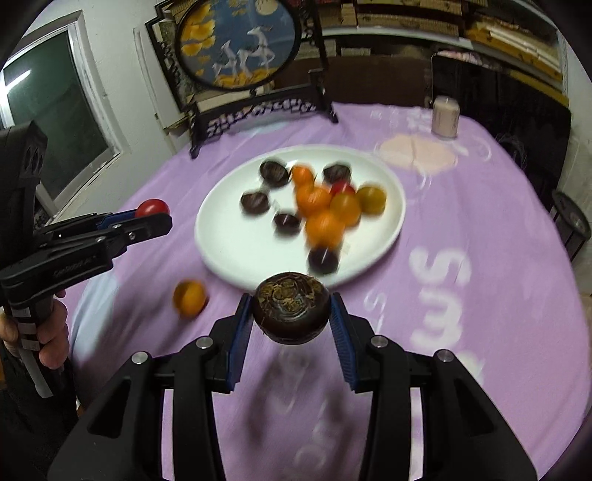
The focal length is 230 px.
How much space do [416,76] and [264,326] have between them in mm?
1259

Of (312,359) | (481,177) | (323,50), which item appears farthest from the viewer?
(323,50)

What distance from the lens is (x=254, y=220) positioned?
0.954 feet

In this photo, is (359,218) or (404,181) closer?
(359,218)

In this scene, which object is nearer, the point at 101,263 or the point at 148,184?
the point at 101,263

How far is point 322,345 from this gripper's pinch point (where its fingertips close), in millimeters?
76

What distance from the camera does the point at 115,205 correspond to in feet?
3.401

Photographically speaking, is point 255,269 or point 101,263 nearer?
point 101,263

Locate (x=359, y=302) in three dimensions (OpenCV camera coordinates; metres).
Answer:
(0.062, 0.057, 0.200)

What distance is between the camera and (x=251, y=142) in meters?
0.503

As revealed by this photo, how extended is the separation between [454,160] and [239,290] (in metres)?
0.410

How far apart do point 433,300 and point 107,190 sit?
148.0 cm

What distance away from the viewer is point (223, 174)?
1.349 ft

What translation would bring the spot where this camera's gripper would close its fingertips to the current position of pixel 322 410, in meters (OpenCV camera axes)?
(0.022, 0.095, 0.011)

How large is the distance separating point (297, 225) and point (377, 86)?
1088 millimetres

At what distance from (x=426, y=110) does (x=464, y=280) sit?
574 millimetres

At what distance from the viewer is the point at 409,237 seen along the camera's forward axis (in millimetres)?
236

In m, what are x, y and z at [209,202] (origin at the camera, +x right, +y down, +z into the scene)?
(-0.115, -0.053, 0.296)

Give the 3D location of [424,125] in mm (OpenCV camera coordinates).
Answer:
(328, -289, 443)

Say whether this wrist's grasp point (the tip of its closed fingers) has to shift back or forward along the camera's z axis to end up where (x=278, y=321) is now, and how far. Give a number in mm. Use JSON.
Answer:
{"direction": "back", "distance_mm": 29}

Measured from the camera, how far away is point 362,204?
249 millimetres

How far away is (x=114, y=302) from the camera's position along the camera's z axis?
0.239 metres

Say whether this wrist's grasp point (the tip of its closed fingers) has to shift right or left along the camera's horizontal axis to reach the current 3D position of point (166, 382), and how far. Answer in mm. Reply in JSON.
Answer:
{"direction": "left", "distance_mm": 45}

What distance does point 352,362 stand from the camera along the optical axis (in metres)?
0.068

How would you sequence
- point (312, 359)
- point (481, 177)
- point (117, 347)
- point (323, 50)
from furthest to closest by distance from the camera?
point (323, 50), point (481, 177), point (117, 347), point (312, 359)

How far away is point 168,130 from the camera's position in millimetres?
1238

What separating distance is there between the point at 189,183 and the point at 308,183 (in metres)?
0.274
